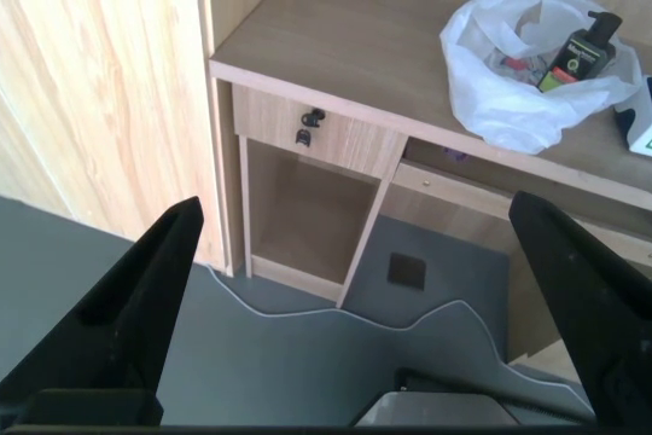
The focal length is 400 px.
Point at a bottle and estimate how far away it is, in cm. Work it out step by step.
Location: (587, 52)
Edge pixels: (566, 42), (601, 70)
Apparent span = √((601 - 566)² + (70 - 42)²) = 45 px
Real span ≈ 6.6 cm
Distance from the camera = focal length · real span / apparent span = 400 · 6.6 / 45 = 58.7 cm
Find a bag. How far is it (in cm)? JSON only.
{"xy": [514, 115], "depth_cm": 54.5}
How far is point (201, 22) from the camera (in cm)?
57.8
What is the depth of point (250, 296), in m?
1.13
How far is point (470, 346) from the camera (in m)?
1.13
